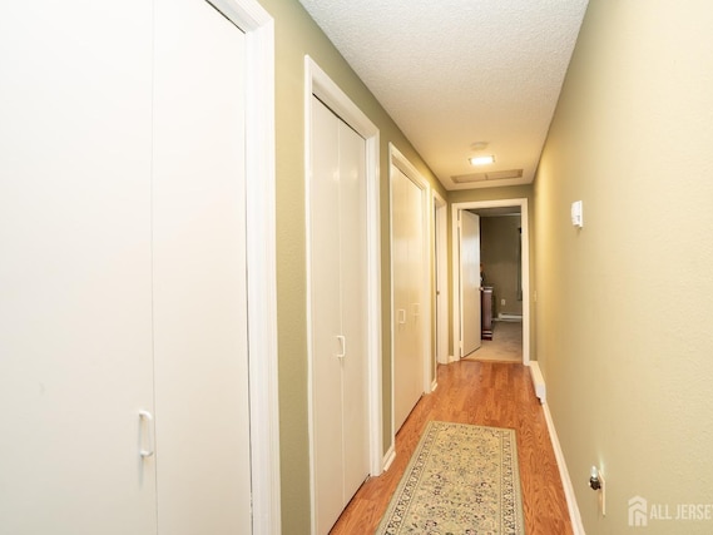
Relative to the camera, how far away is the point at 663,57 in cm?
82

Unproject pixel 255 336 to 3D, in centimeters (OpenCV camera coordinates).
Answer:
(-36, 24, 129)

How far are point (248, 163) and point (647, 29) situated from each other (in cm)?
121

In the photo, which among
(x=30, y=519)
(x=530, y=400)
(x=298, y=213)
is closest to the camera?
(x=30, y=519)

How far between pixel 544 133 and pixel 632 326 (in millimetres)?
2468

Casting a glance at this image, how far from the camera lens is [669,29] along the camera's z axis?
2.57 feet

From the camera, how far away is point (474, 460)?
98.3 inches

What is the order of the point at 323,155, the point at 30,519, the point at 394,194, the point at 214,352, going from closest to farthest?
the point at 30,519
the point at 214,352
the point at 323,155
the point at 394,194

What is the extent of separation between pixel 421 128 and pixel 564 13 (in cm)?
140

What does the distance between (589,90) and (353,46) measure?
3.65 ft

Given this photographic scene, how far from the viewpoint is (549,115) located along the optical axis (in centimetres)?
266

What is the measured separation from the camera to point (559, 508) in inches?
78.7

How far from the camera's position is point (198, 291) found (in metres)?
1.08

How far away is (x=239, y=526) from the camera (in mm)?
1233

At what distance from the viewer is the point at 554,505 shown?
2.02 m

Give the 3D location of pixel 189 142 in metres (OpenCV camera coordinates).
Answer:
(-0.48, -0.36, 1.05)

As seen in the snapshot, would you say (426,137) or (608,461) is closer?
(608,461)

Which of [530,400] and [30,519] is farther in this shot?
[530,400]

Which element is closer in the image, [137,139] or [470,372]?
[137,139]

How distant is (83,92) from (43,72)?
0.07 meters

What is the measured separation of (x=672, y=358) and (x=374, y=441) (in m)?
1.89

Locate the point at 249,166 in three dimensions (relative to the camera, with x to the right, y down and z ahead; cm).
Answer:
(-38, -36, 129)

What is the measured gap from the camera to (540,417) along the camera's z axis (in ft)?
10.5
